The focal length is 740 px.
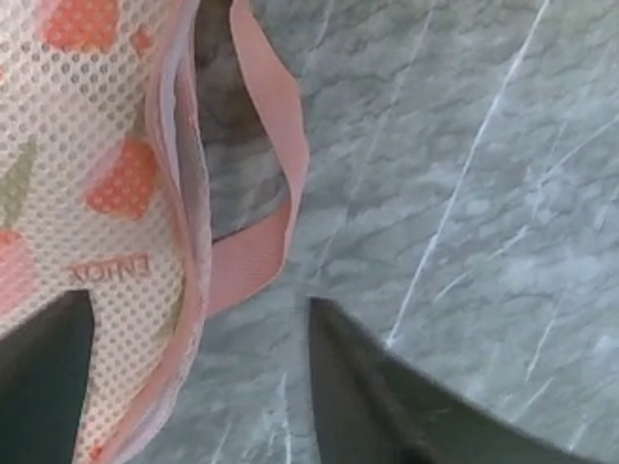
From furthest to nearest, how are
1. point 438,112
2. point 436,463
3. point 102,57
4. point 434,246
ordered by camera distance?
point 434,246, point 438,112, point 102,57, point 436,463

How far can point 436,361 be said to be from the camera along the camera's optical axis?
0.990 feet

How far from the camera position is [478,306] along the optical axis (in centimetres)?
29.9

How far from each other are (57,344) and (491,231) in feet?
0.673

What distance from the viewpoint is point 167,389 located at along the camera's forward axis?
212mm

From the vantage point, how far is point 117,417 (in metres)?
0.209

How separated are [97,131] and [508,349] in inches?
8.18

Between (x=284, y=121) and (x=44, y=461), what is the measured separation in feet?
0.482

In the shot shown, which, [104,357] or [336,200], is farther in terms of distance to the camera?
[336,200]

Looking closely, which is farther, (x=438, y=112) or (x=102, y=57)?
(x=438, y=112)

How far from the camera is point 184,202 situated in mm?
194

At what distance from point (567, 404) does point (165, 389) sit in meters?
0.210

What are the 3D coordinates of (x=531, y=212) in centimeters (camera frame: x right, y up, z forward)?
(8.4, 0.8, 29.2)

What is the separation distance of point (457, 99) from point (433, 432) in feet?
0.625

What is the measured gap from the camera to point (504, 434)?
0.085 metres

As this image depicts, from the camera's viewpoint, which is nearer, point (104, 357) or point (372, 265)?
point (104, 357)

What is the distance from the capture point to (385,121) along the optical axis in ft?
0.818

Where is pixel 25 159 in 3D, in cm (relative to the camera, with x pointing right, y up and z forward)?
(-6.8, 1.7, 17.0)

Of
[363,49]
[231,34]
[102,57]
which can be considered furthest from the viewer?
[363,49]

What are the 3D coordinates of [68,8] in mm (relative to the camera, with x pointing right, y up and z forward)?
(-54, 50, 159)

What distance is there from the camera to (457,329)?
11.81 inches

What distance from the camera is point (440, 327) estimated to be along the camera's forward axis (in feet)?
0.970

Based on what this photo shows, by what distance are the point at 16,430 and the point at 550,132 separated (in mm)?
234
